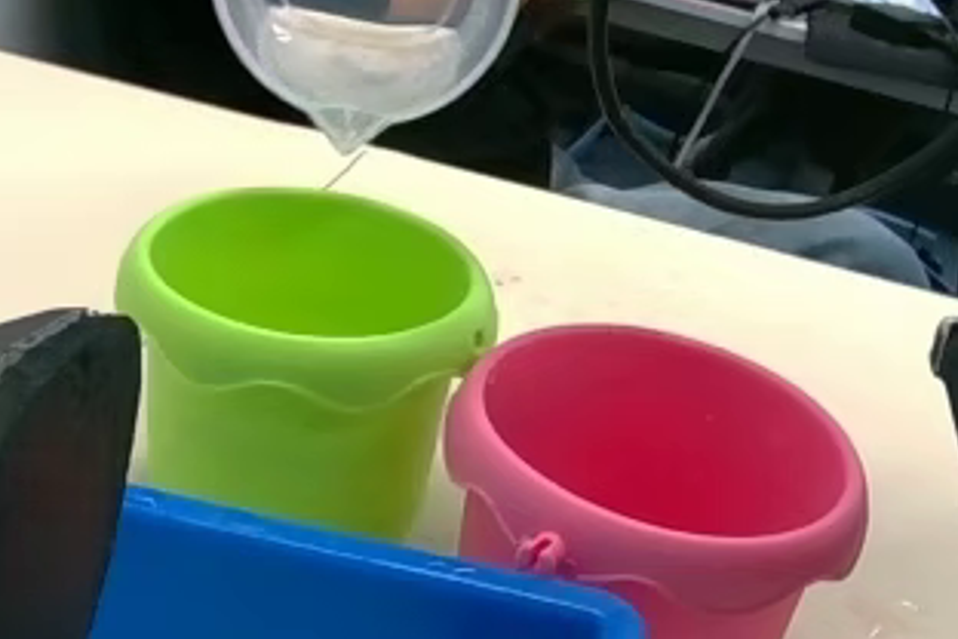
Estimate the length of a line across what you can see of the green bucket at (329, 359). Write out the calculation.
Real size ≈ 9.2 cm
Edge pixels: (122, 312), (446, 386)
Size in pixels = √((446 - 122)² + (386 - 312)²) = 332 px
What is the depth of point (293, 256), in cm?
39.9
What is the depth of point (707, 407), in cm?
35.5
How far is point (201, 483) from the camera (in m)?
0.350
